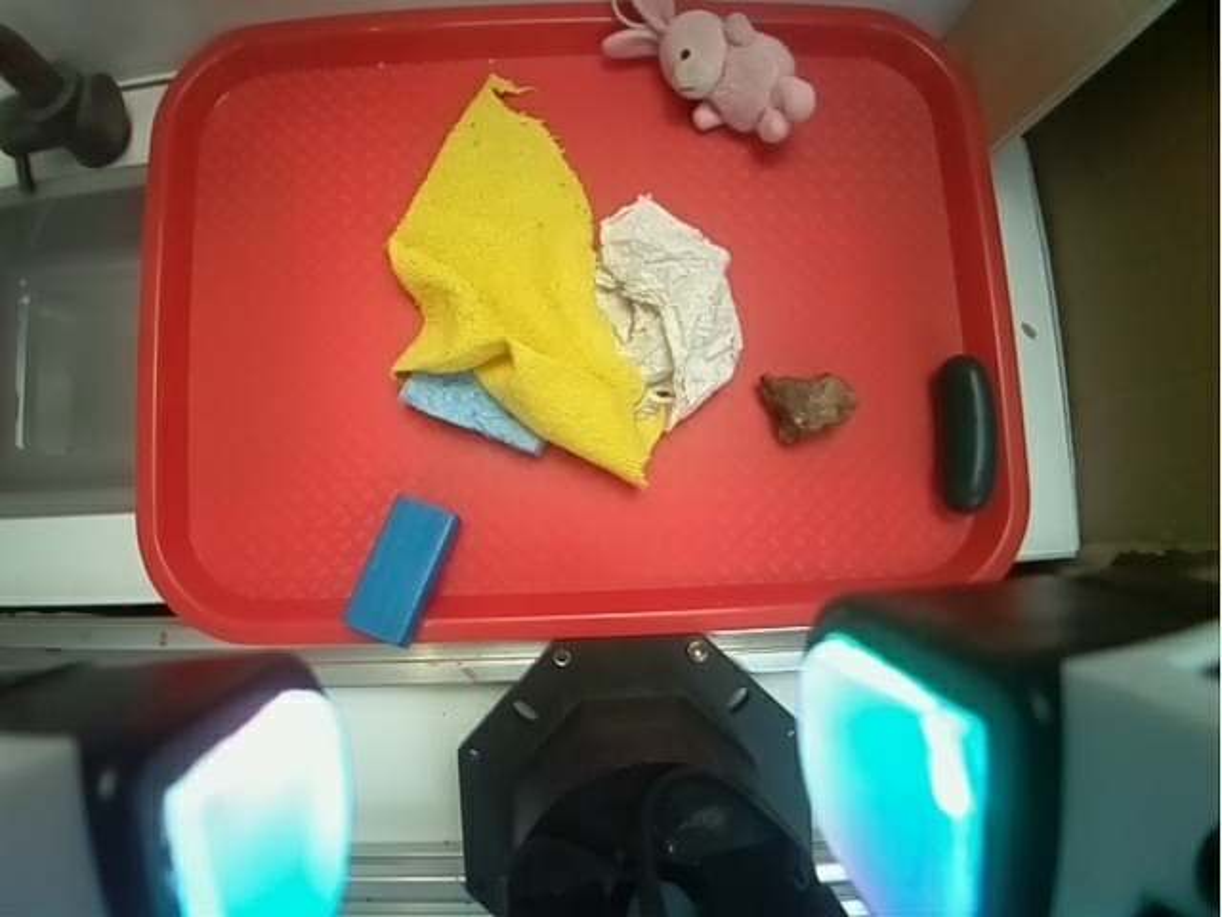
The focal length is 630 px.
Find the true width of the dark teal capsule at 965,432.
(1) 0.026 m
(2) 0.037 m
(1)
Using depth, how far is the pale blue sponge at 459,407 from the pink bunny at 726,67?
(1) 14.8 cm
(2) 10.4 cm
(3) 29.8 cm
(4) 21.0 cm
(4)
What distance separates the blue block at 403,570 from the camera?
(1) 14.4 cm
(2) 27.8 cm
(2)
